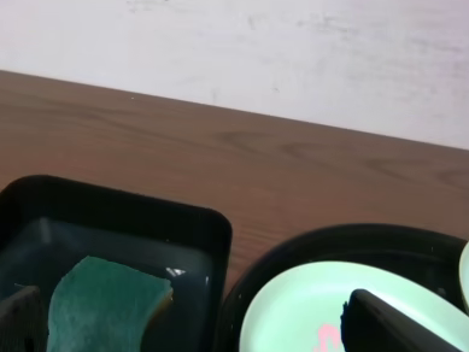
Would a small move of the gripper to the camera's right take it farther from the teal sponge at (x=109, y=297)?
Yes.

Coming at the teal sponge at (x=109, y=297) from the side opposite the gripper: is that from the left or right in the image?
Left.

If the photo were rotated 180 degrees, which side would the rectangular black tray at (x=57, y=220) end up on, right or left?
Right.

